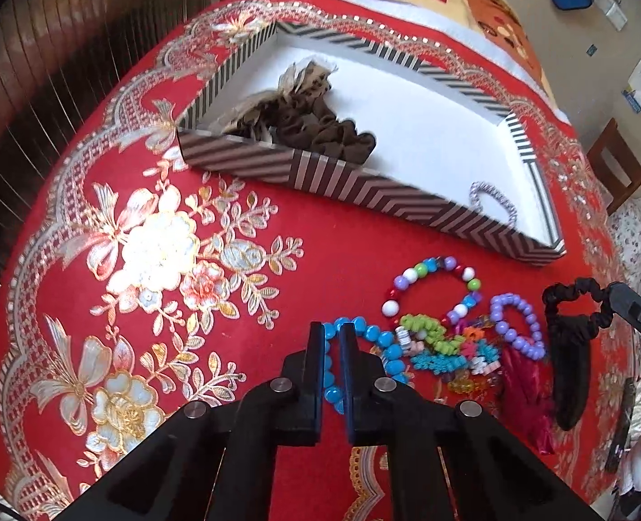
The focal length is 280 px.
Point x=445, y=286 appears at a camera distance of 18 cm.
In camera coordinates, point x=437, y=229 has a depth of 20 cm.
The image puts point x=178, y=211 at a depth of 16 cm.
